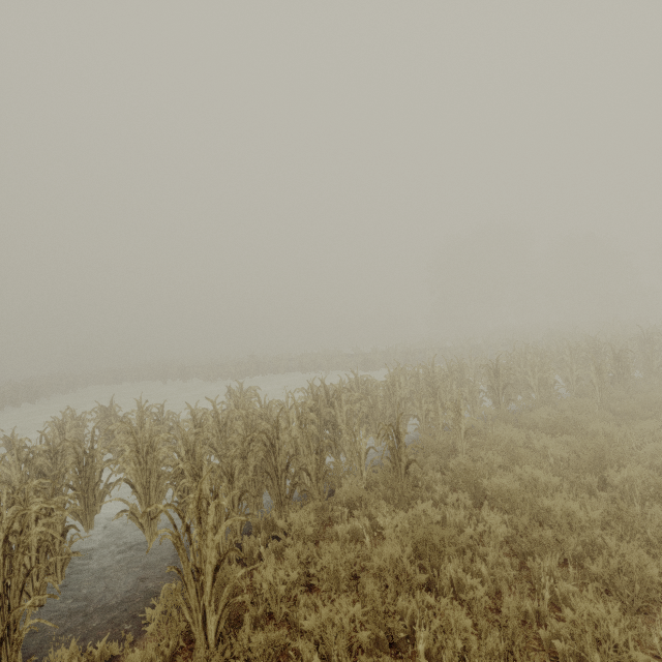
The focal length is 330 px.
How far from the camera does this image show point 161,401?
866 inches

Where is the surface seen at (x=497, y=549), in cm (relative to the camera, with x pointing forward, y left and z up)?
(421, -211, -278)

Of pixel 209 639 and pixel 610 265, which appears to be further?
pixel 610 265

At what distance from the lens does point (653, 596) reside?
3.23m

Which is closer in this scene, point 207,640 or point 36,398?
point 207,640

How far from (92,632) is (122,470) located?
4.67m

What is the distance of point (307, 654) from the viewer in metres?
2.96

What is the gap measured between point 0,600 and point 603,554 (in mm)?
6465

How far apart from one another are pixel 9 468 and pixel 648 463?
1237 cm

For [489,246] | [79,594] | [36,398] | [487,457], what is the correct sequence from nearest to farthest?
[79,594] < [487,457] < [36,398] < [489,246]

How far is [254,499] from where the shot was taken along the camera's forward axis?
5.97 metres

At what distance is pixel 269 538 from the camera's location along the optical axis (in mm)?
5328

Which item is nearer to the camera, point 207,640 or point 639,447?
point 207,640

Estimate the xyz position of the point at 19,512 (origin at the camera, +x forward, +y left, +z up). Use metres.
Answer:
(3.59, 3.38, -1.97)

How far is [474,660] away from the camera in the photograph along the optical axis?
9.36ft

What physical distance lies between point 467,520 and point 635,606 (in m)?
1.78

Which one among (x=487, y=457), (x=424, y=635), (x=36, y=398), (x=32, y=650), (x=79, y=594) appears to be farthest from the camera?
(x=36, y=398)

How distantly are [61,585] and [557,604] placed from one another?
21.4 ft

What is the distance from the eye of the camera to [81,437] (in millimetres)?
10117

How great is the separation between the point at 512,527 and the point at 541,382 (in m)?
7.18
